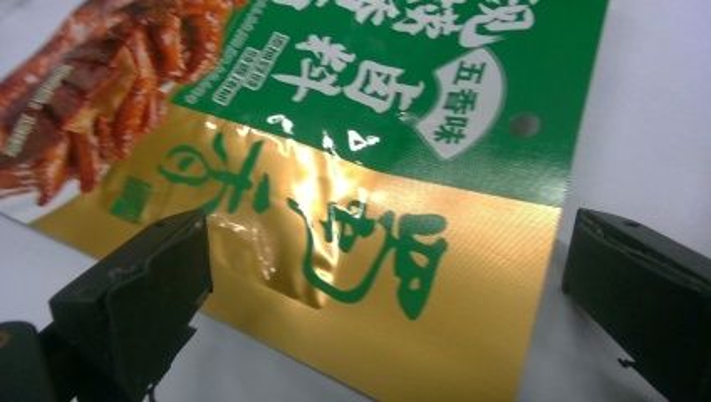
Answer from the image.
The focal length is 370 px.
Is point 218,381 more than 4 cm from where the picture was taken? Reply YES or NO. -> YES
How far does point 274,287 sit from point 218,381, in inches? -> Somewhere around 1.1 in.
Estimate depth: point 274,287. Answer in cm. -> Around 10.4 cm.
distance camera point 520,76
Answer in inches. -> The depth is 4.3 in.
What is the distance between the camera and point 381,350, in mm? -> Estimated at 92 mm.
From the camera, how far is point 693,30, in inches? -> Approximately 4.8 in.
